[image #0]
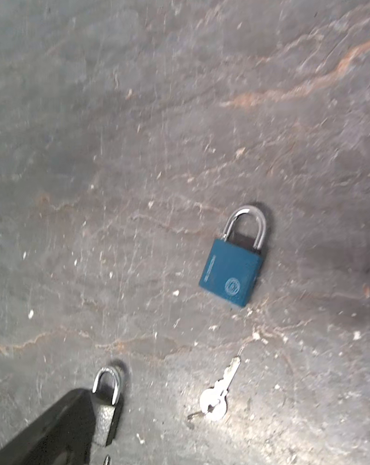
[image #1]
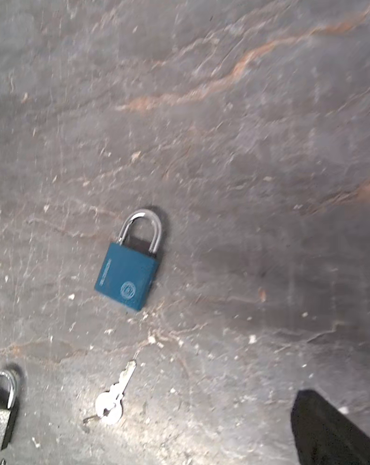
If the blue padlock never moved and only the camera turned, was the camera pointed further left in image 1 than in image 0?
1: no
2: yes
1: no
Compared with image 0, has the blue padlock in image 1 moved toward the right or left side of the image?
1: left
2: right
1: left
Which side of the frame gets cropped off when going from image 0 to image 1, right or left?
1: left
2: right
1: left
